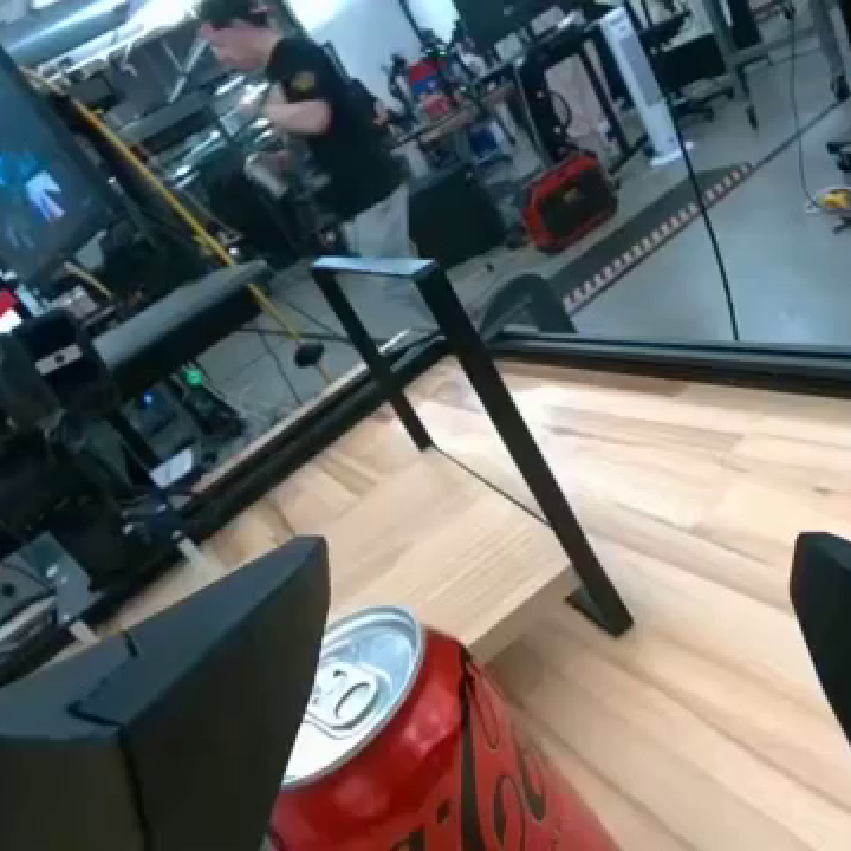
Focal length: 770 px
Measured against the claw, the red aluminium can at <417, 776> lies left.
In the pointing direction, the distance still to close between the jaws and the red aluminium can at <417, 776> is 2.7cm.
